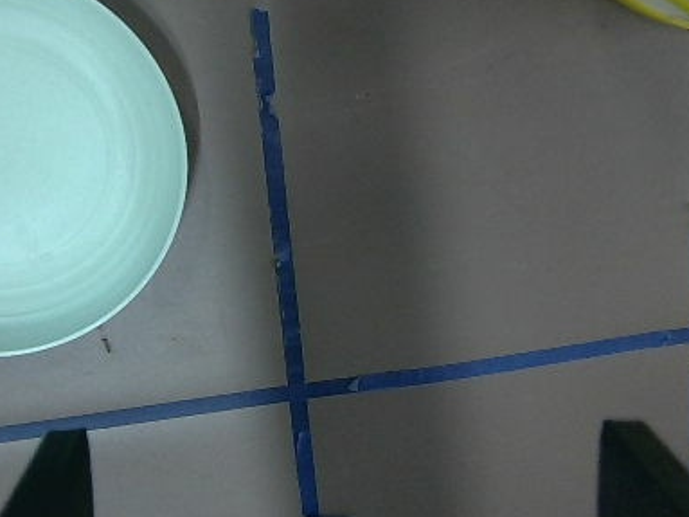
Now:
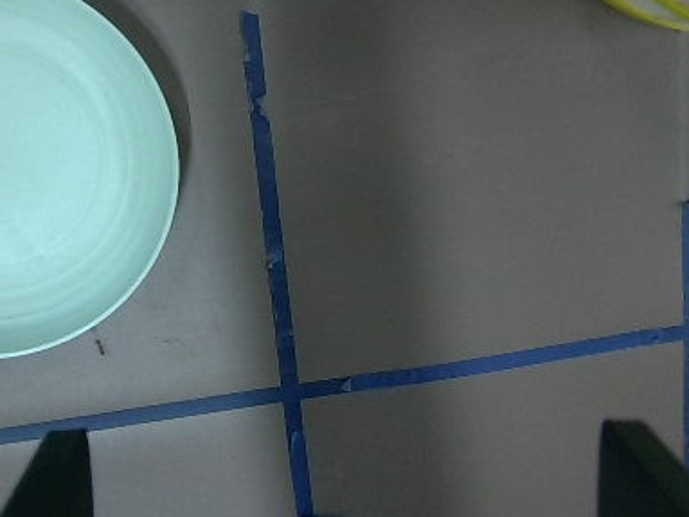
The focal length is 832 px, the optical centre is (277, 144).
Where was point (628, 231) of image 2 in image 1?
[639, 232]
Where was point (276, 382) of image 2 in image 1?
[282, 382]
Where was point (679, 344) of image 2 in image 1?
[688, 347]
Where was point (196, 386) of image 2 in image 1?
[203, 385]
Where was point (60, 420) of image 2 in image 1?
[65, 418]
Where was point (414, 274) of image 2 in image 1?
[423, 274]
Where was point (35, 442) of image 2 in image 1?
[36, 441]
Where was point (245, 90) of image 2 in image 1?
[254, 88]
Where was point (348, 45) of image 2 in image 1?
[358, 44]
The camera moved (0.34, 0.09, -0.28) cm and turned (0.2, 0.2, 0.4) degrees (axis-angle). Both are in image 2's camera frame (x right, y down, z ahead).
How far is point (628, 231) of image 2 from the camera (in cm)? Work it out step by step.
Match in image 1: (639, 232)
Lens distortion: small
With the camera's turn undone = (639, 232) rotated by (-0.2, -0.2, -0.4) degrees = (636, 232)
Disparity in x = 636 - 628 = 8 px, too small to triangulate
Depth ≈ 48.6 cm
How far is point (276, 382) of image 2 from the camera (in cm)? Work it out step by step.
Match in image 1: (282, 382)
Lens distortion: small
With the camera's turn undone = (282, 382) rotated by (-0.2, -0.2, -0.4) degrees = (281, 385)
Disparity in x = 281 - 276 = 5 px, too small to triangulate
Depth ≈ 48.4 cm
